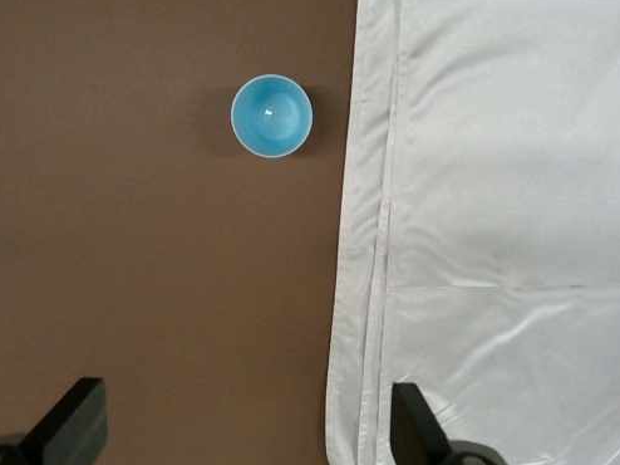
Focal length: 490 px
How far is the surface at 139,318 located from the surface at 491,317?
Options: 0.780 meters | 0.420 meters
0.420 meters
How far is the surface at 288,290 located from the cup at 272,117?
Options: 0.201 meters | 0.306 meters
0.201 meters
How far is the surface at 338,292 located from the surface at 160,50?
Options: 0.337 meters | 0.222 meters | 0.146 meters
0.337 meters
How far is the surface at 165,269 located from the surface at 62,15?
Options: 0.470 meters | 1.144 meters | 0.302 meters | 0.734 meters
0.302 meters
